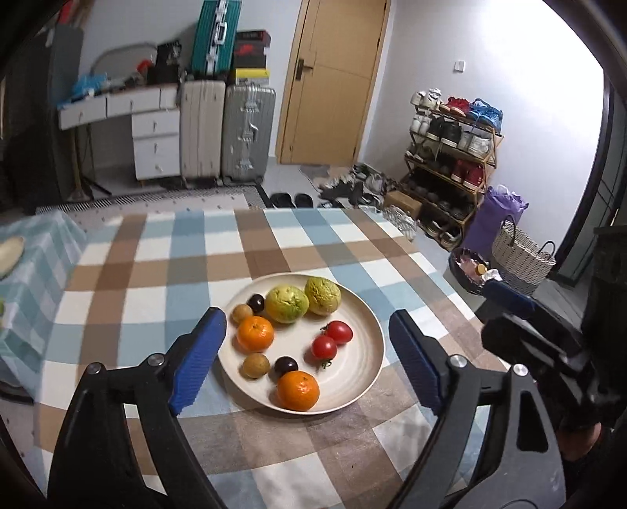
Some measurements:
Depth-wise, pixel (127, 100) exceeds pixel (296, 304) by 0.9 m.
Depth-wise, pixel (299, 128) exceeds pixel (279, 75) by 0.4 m.
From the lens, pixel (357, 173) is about 2.6 m away.
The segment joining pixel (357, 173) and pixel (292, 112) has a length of 1.0 m.
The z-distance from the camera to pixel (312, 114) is 2.4 m.
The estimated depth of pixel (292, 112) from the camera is 2.3 m.
